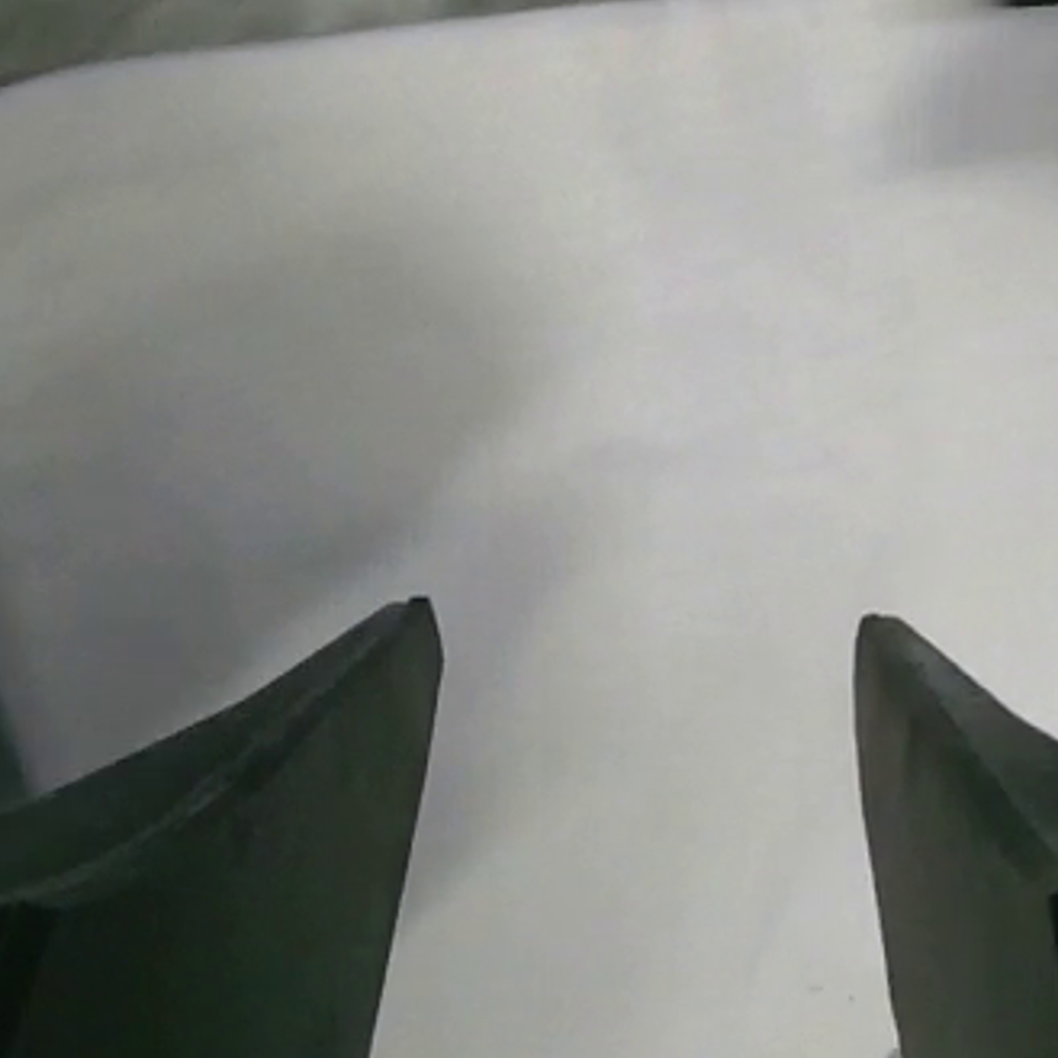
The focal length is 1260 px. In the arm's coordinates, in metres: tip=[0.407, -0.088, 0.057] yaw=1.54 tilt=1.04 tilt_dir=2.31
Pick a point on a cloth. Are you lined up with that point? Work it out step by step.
Cloth: pixel (664, 336)
Spot straight below the gripper: (392, 561)
Error right in the image ≈ 0.058 m
Error up in the image ≈ 0.027 m
Image right, in the arm's axes = (cos(yaw), sin(yaw)) = (cos(1.54), sin(1.54)) = (0.031, 1.000)
Image up, in the arm's axes = (-sin(yaw), cos(yaw)) = (-1.000, 0.031)
Move = error right × image right + error up × image up = 0.058 × (0.031, 1.000) + 0.027 × (-1.000, 0.031) = (-0.025, 0.059) m
Target = tip + move = (0.407, -0.088) + (-0.025, 0.059) = (0.382, -0.029) m
Length of the move = √((-0.025)² + 0.059²) = 0.064 m
Lined up (within 0.02 m)? 0.064 ≥ 0.02, so no
